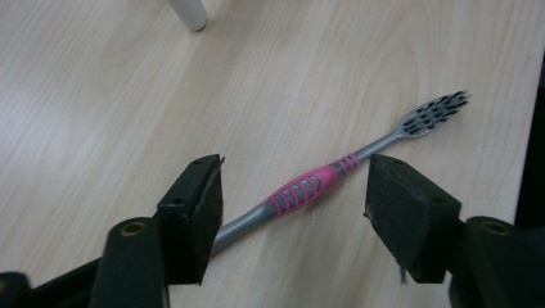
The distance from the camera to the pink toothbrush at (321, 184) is 5.3 in.
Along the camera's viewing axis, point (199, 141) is 6.5 in out.
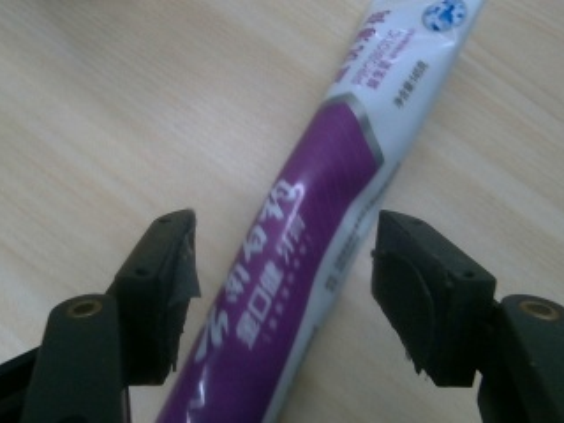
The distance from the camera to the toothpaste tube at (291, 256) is 4.2 in.
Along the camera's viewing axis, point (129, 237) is 5.1 in out.
